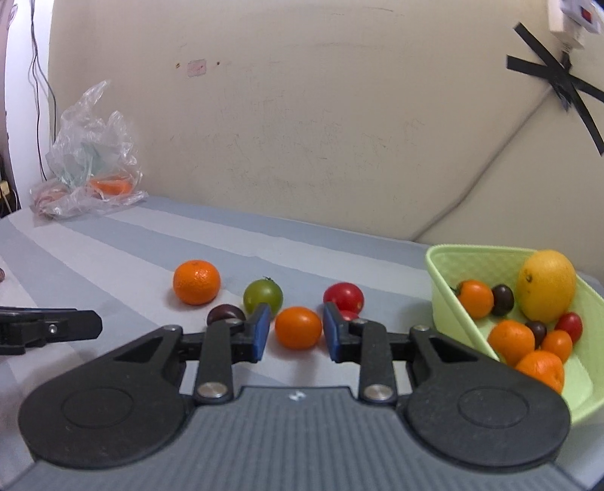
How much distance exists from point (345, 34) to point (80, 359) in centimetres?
41.0

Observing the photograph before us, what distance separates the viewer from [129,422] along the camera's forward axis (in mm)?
40

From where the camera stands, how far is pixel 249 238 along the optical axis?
324mm

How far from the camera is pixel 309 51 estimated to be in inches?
11.32

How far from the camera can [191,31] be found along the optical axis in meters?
0.313

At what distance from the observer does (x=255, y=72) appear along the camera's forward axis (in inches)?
12.60

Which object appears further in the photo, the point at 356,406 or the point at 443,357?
the point at 443,357

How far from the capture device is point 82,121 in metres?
0.381

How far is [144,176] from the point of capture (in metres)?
0.456

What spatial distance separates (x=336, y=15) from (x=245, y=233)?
0.296 meters

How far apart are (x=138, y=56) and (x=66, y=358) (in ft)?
1.558

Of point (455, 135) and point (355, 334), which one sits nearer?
point (355, 334)

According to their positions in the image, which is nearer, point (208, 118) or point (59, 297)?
point (59, 297)

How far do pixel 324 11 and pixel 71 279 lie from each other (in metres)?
0.417

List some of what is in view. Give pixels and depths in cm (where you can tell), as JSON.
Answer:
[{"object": "striped worktop", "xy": [113, 241], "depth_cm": 29.8}, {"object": "green basket", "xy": [472, 261], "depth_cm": 20.5}, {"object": "orange tomato", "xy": [298, 327], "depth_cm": 16.6}, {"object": "mandarin", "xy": [196, 281], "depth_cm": 20.3}, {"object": "lemon", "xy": [547, 283]}]

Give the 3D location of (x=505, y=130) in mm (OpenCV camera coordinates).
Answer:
(251, -133, 246)

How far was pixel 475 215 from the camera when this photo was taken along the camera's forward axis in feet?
1.003

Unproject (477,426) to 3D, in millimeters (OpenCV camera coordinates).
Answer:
(37, 37, 39)
